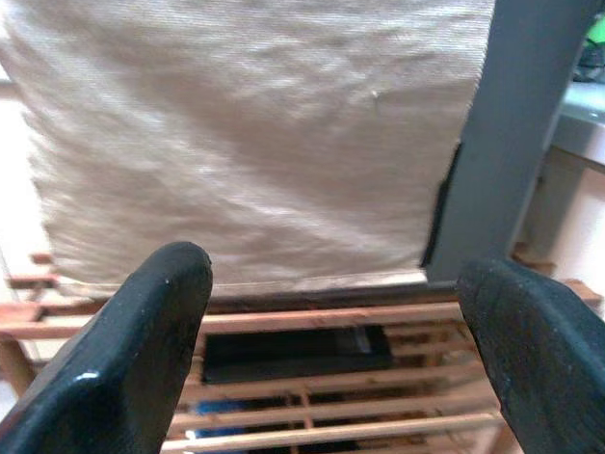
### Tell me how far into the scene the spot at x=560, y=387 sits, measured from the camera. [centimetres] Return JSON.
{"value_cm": 6.2}

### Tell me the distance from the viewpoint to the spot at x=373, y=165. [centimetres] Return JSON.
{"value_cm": 30.4}

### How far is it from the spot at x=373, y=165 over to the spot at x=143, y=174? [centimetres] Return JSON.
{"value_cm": 17.6}

